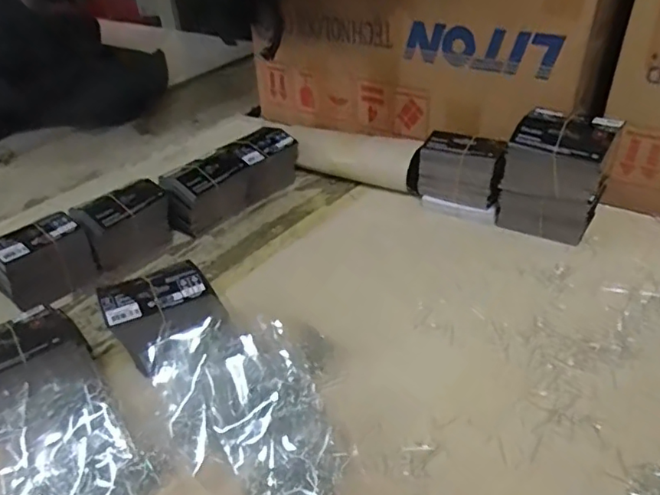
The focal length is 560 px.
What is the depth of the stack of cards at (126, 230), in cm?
70.7
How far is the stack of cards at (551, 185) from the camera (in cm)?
65.7
